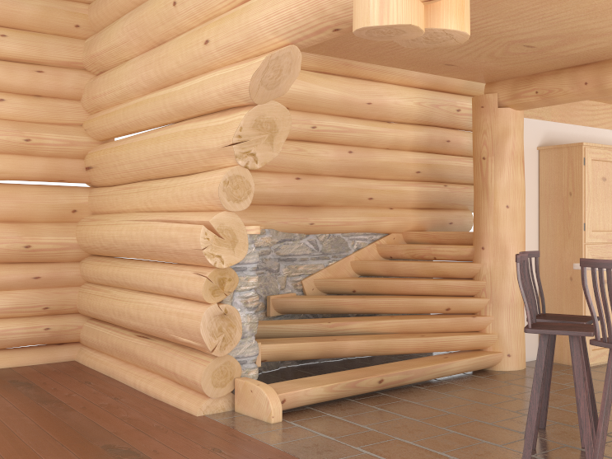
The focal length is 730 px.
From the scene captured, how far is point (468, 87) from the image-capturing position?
30.2 feet

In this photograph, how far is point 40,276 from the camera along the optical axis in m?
8.11

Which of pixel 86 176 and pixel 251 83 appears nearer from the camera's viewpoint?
pixel 251 83

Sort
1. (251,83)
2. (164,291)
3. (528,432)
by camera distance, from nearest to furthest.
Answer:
(528,432) < (251,83) < (164,291)

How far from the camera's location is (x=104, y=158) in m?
7.81

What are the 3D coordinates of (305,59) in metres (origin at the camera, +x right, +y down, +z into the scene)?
(-0.01, -1.82, 7.81)

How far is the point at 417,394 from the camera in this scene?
6523 mm

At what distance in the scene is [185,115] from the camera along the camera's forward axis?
640 centimetres

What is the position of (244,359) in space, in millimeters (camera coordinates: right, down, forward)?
(-511, 1079, 6095)

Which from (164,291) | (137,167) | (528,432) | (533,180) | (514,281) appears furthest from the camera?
(533,180)

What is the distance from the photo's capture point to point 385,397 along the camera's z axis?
21.0 feet

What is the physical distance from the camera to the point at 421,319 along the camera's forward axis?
7403 millimetres

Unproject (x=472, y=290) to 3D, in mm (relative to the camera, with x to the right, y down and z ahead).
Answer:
(1770, 648, 7711)

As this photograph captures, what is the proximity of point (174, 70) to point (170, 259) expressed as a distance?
5.37 feet

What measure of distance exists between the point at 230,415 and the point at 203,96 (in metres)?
2.55

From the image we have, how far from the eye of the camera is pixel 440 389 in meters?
6.71

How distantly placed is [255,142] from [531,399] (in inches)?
109

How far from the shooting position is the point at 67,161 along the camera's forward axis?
8328 mm

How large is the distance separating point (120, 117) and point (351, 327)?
314 centimetres

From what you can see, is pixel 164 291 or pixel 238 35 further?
pixel 164 291

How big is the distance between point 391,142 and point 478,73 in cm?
157

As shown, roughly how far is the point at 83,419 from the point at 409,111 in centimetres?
499
